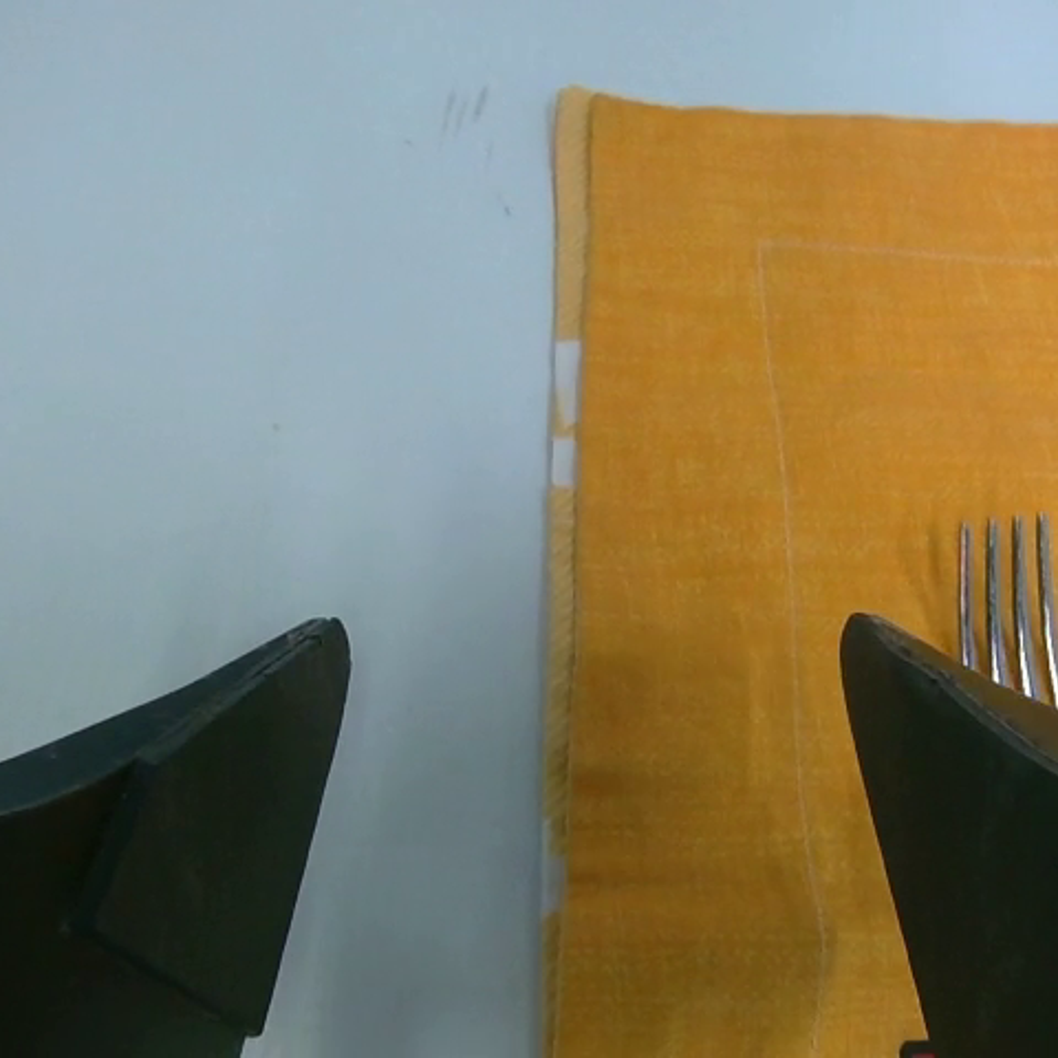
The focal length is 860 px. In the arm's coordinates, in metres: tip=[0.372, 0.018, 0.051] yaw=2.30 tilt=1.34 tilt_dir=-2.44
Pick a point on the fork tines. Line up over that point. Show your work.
Fork tines: pixel (995, 596)
Where the gripper would land: (578, 695)
Gap right in the image ≈ 0.094 m
Gap up in the image ≈ 0.024 m
Image right, in the arm's axes = (cos(yaw), sin(yaw)) = (cos(2.30), sin(2.30)) = (-0.666, 0.746)
Image up, in the arm's axes = (-sin(yaw), cos(yaw)) = (-0.746, -0.666)
Move = gap right × image right + gap up × image up = 0.094 × (-0.666, 0.746) + 0.024 × (-0.746, -0.666) = (-0.081, 0.054) m
Target = tip + move = (0.372, 0.018) + (-0.081, 0.054) = (0.291, 0.072) m
Length of the move = √((-0.081)² + 0.054²) = 0.097 m
Lined up already (within 0.02 m)? 0.097 ≥ 0.02, so no
